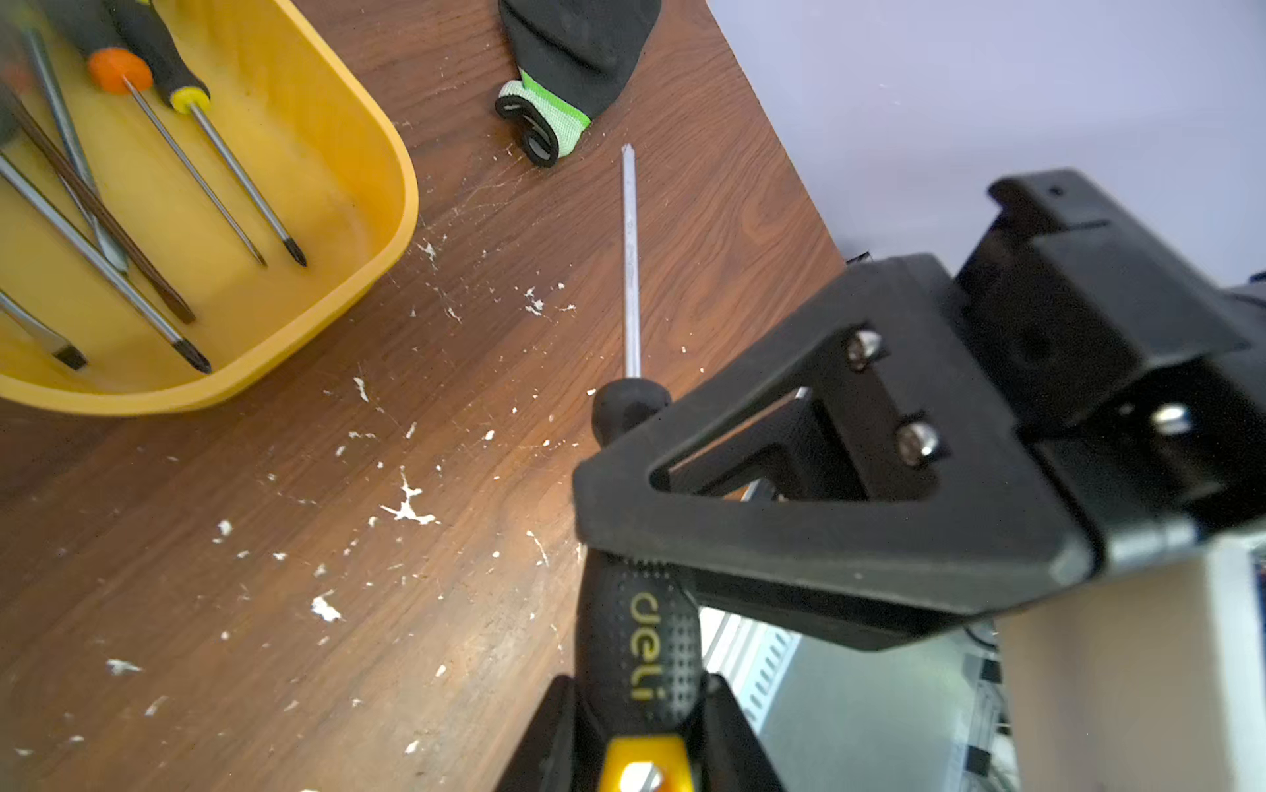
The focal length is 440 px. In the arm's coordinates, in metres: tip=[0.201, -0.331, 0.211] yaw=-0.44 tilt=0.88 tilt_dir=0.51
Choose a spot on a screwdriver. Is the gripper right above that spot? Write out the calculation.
Screwdriver: pixel (639, 617)
Going straight down, the gripper lands at: (634, 680)
Gap right in the picture ≈ -0.008 m
Gap up in the picture ≈ 0.015 m
Picture right, in the arm's axes = (cos(yaw), sin(yaw)) = (cos(-0.44), sin(-0.44)) = (0.905, -0.426)
Picture up, in the arm's axes = (-sin(yaw), cos(yaw)) = (0.426, 0.905)
Move = gap right × picture right + gap up × picture up = -0.008 × (0.905, -0.426) + 0.015 × (0.426, 0.905) = (-0.001, 0.017) m
New position = tip + move = (0.201, -0.331) + (-0.001, 0.017) = (0.200, -0.314) m
Distance to move = √((-0.001)² + 0.017²) = 0.017 m
Lined up (within 0.02 m)? 0.017 < 0.02, so yes
